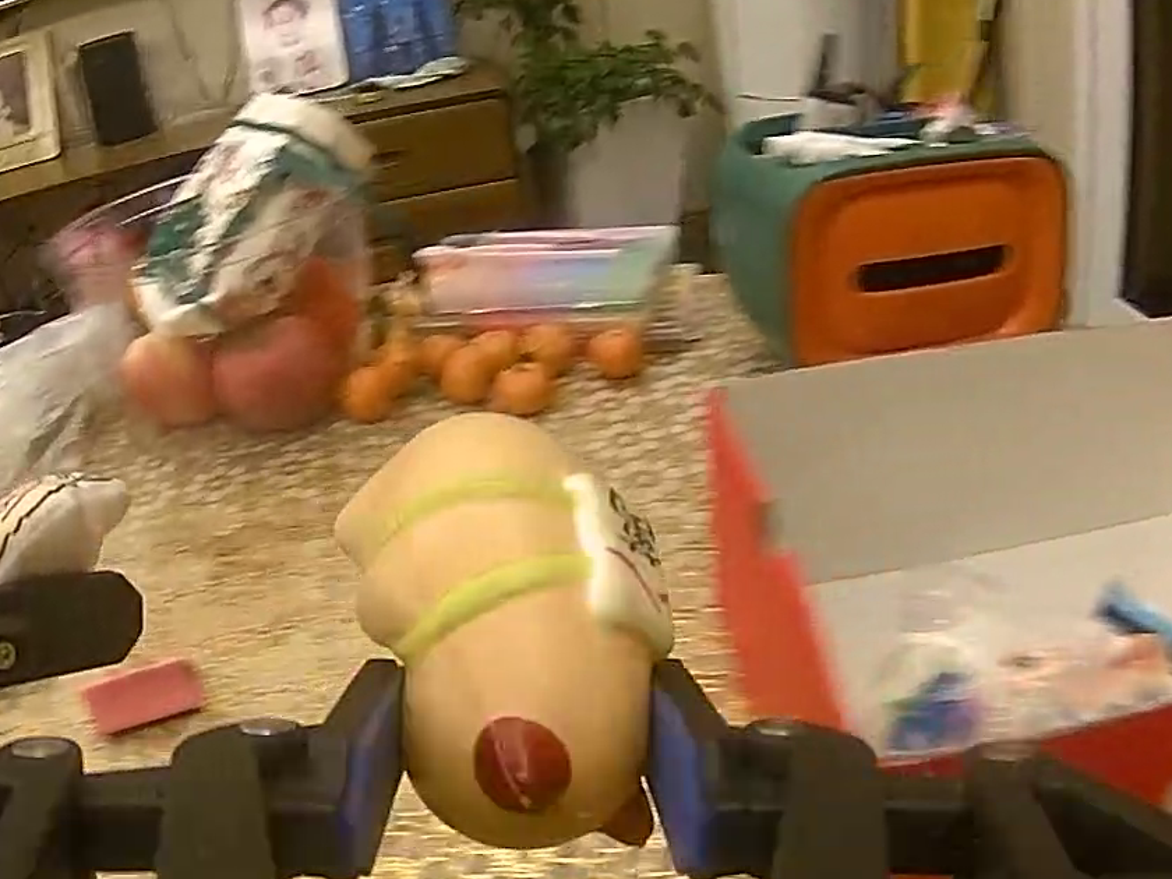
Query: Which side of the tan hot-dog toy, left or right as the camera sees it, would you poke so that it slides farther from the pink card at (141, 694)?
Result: left
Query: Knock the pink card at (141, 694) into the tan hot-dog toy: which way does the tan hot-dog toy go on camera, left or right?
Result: right
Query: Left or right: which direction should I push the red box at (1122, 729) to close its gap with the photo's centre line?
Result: left
